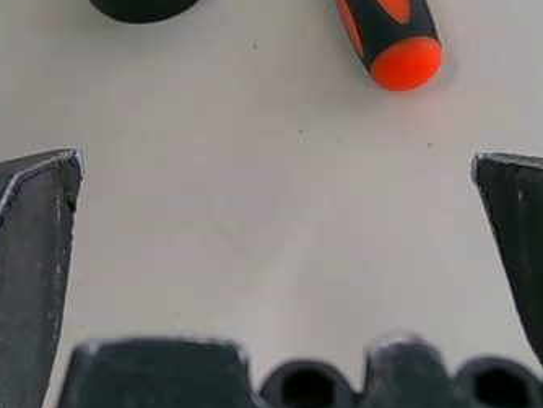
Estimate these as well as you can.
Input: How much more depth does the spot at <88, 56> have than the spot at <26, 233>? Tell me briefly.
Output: Roughly 143mm farther from the camera.
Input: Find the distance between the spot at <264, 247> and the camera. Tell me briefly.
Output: Roughly 191mm.
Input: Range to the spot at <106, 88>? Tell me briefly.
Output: 214mm from the camera.
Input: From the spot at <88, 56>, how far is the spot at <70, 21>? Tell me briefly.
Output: Best guess: 18mm.
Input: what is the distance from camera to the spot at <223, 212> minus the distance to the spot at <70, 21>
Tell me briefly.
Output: Depth difference is -30mm.
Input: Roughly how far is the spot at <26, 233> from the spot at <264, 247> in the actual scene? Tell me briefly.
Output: 118mm or so.
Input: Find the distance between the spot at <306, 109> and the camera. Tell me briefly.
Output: 210mm or so.
